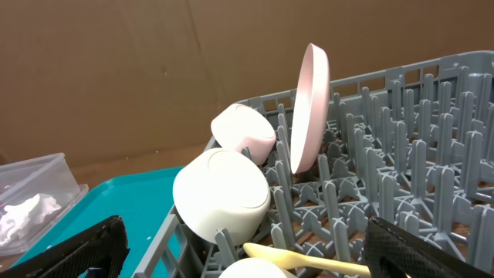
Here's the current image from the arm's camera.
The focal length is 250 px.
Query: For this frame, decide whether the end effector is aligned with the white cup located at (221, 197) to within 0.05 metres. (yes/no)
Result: No.
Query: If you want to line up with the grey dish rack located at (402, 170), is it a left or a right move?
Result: Right.
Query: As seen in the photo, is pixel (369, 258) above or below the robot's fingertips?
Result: Below.
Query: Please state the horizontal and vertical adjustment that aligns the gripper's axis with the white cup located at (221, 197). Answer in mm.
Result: Left 24 millimetres and down 90 millimetres.
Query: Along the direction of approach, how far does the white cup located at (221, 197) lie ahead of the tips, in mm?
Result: Roughly 135 millimetres.
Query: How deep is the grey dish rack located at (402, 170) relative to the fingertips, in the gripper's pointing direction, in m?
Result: Roughly 0.228 metres.
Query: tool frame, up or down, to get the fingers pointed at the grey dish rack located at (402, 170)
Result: Down.
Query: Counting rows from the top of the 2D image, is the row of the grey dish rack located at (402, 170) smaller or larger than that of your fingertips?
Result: Smaller.
